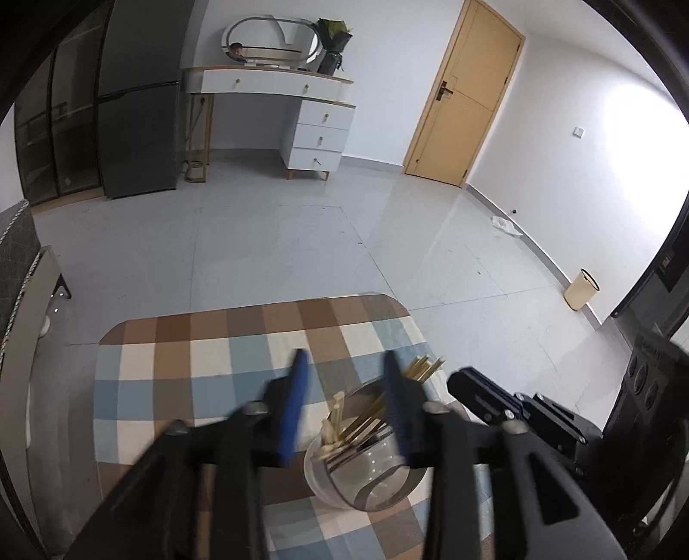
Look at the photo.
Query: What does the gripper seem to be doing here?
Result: It seems to be reaching toward a round container of sticks or utensils on a checked cloth.
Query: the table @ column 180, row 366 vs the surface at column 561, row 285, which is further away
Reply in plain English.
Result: It would be the surface at column 561, row 285.
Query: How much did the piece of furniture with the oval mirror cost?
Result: I can't tell its price from a photo.
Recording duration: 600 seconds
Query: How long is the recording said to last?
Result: The recording is said to last 600 seconds.
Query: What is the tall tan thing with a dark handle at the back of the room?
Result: It is a closed door.
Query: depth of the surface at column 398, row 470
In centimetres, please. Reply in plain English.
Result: Close to 22.3 centimetres.
